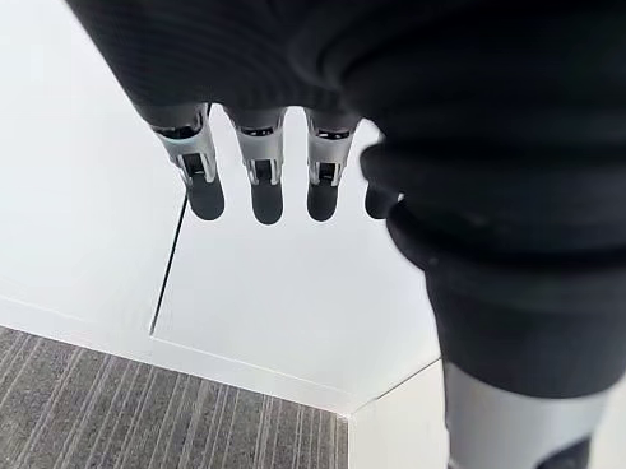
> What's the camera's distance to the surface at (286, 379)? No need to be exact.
around 27 in
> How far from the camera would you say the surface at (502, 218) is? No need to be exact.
around 2 in
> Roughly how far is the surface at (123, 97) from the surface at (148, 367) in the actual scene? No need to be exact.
around 20 in
